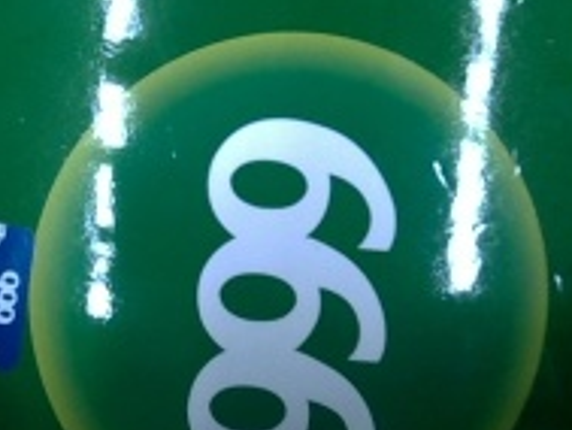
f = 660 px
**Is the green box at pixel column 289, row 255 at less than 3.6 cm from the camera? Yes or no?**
No.

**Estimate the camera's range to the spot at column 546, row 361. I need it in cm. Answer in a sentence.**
The spot at column 546, row 361 appears at a camera distance of 7.9 cm.

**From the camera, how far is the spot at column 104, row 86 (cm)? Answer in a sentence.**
Measured from the camera, the spot at column 104, row 86 is 6.8 cm away.

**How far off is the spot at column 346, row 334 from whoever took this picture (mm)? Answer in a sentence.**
The spot at column 346, row 334 appears at a camera distance of 74 mm.

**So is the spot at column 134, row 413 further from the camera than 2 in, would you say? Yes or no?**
Yes.

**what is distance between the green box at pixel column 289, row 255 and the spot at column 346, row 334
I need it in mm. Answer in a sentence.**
The segment joining the green box at pixel column 289, row 255 and the spot at column 346, row 334 has a length of 11 mm.

